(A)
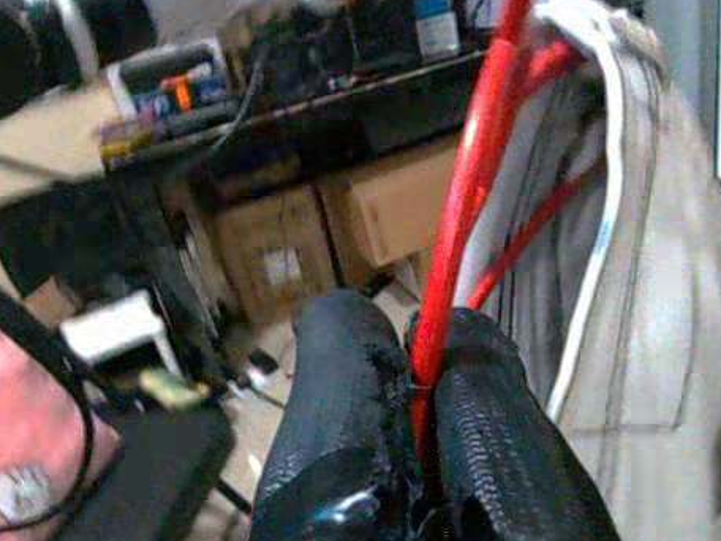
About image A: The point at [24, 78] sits 0.31 m from the camera.
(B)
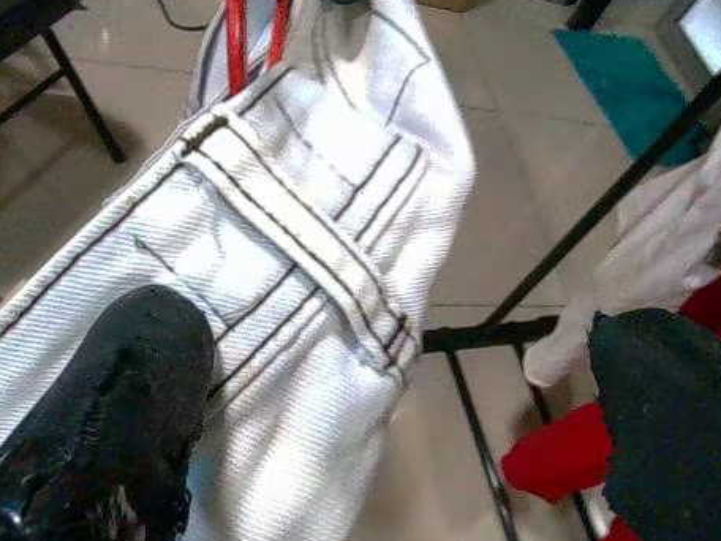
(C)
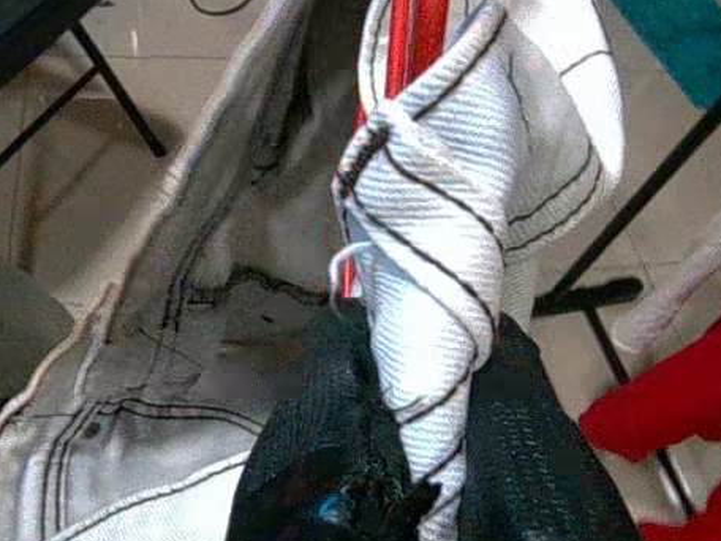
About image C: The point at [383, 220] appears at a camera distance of 0.06 m.
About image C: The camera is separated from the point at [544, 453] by 0.06 m.
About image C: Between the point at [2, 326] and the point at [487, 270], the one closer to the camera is the point at [487, 270].
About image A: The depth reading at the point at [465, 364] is 0.07 m.
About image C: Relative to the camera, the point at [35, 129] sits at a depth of 0.92 m.
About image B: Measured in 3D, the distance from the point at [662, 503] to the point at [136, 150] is 1.13 m.
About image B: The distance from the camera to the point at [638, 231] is 0.80 m.
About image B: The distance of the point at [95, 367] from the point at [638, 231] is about 0.82 m.
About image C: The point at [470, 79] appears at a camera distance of 0.06 m.
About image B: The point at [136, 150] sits 1.10 m from the camera.
